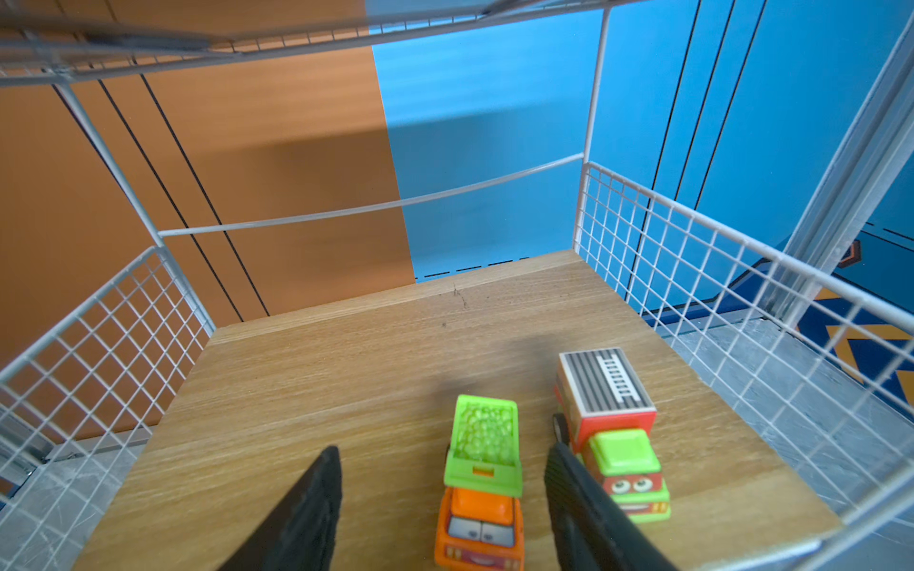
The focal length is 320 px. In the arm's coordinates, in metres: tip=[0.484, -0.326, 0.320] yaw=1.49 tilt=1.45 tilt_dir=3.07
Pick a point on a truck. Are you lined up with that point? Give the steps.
Truck: pixel (480, 518)
Spot straight below the gripper: (446, 499)
Error right in the picture ≈ 0.010 m
Error up in the picture ≈ -0.004 m
Picture right, in the arm's axes = (cos(yaw), sin(yaw)) = (cos(1.49), sin(1.49)) = (0.081, 0.997)
Picture up, in the arm's axes = (-sin(yaw), cos(yaw)) = (-0.997, 0.081)
Move = error right · picture right + error up · picture up = 0.010 · (0.081, 0.997) + (-0.004) · (-0.997, 0.081) = (0.005, 0.010) m
Target = tip + move = (0.484, -0.326) + (0.005, 0.010) = (0.489, -0.316) m
Distance to move = √(0.005² + 0.010²) = 0.011 m
Lined up (within 0.02 m)? 0.011 < 0.02, so yes
